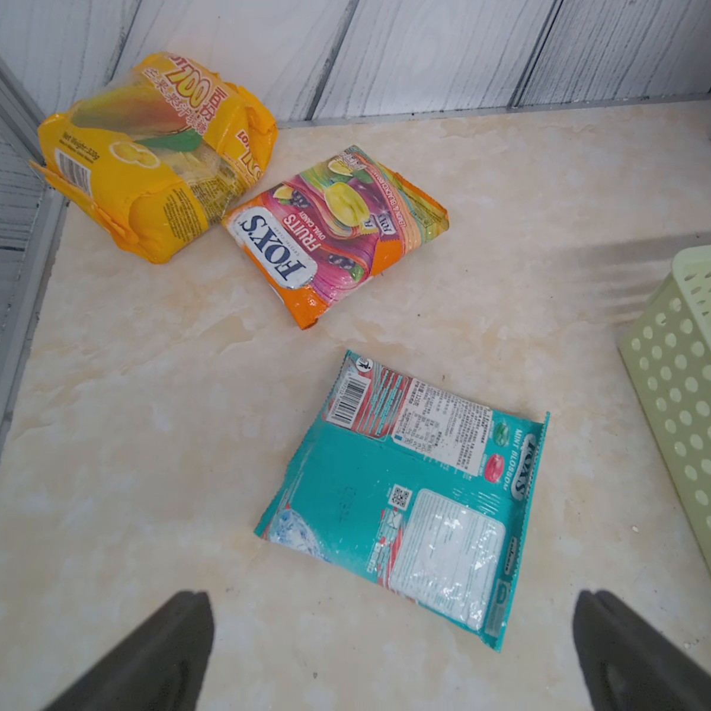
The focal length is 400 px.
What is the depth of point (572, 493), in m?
0.273
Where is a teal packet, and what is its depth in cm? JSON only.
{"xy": [404, 495], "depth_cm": 25.3}
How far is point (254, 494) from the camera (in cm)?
27.0
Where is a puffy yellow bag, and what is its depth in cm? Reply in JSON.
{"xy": [160, 149], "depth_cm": 32.2}
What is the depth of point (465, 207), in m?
0.372
